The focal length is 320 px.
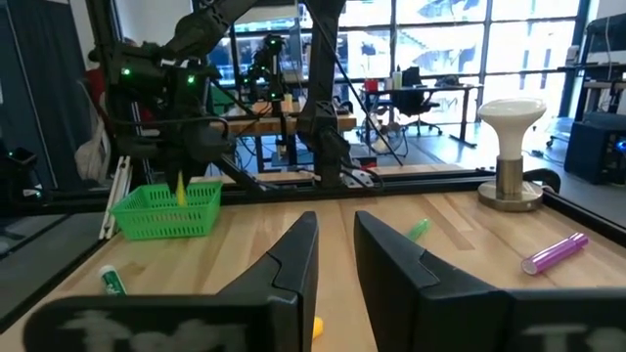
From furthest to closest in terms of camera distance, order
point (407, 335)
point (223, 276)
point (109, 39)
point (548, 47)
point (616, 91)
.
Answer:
point (548, 47), point (616, 91), point (109, 39), point (223, 276), point (407, 335)

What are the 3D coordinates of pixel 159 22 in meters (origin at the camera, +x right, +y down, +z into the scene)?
(-1.570, -1.569, 3.278)

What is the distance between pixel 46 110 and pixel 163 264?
317.2cm

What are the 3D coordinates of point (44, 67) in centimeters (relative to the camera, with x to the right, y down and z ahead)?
(-229.1, -90.3, 270.7)

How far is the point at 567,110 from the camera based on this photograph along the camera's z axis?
374.5cm

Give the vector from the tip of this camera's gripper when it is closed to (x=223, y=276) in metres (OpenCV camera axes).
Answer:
(-0.120, 0.110, 0.287)

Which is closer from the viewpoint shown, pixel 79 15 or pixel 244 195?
pixel 244 195

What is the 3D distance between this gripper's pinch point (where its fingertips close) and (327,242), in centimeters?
36.5

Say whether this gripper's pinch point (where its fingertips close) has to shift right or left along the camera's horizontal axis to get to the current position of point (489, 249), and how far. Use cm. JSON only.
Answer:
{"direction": "right", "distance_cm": 22.6}

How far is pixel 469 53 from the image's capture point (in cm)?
384.6

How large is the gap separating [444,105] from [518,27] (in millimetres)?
1248

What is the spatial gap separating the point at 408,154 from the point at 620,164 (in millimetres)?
1745

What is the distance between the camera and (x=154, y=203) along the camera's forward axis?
567mm

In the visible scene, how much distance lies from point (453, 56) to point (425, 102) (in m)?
0.762

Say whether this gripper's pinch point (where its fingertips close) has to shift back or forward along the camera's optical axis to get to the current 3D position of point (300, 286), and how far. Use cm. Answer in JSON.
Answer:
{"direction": "back", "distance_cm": 5.0}

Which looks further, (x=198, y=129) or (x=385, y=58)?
(x=385, y=58)

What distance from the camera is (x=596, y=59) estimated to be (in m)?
3.171

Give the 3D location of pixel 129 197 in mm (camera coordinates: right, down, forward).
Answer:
(-297, 39, 518)

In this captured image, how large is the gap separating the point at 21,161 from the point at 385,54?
3801 mm

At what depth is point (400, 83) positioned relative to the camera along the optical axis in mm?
3670

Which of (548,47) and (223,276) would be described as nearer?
(223,276)

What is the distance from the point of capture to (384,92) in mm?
3623

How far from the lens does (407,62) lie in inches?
152.99

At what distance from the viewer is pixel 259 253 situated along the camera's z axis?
0.442 m

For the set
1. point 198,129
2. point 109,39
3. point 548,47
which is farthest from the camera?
point 548,47

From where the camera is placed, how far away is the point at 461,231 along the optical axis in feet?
1.547

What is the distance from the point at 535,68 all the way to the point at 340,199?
174.33 inches
